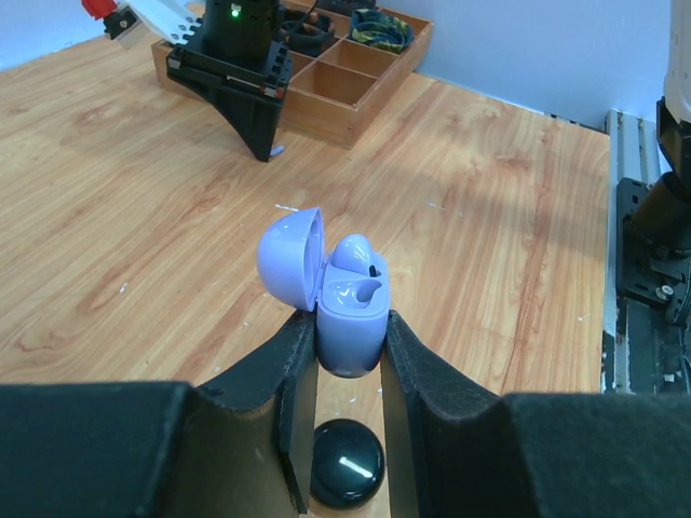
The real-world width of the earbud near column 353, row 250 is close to 12 millimetres.
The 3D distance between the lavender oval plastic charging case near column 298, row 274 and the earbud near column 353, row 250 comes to 28 millimetres.
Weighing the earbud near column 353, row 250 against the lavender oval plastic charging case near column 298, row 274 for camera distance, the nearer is the lavender oval plastic charging case.
